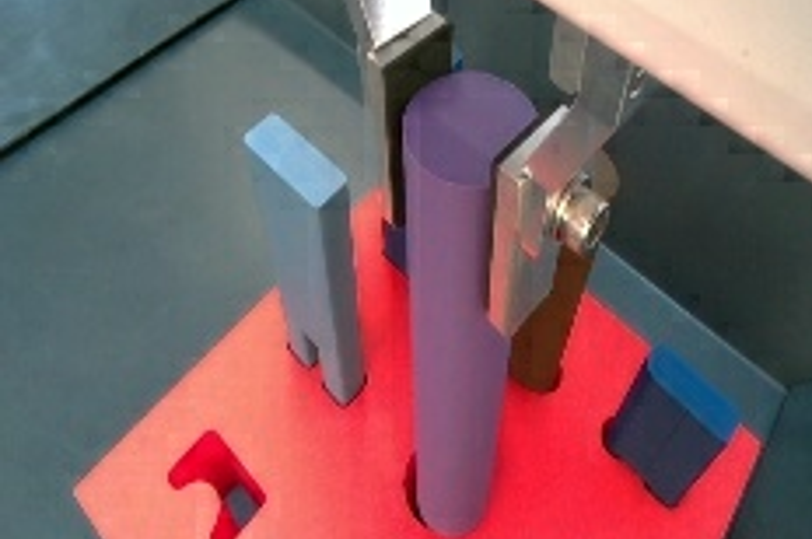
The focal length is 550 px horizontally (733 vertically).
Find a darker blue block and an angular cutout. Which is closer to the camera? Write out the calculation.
Darker blue block: at (670, 421), depth ≈ 22.4 cm
Angular cutout: at (211, 460), depth ≈ 26.7 cm
Comparison: 22.4 < 26.7
Closer to the camera: darker blue block
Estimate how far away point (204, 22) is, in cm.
46.8
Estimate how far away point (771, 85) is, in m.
0.062
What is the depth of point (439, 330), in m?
0.153
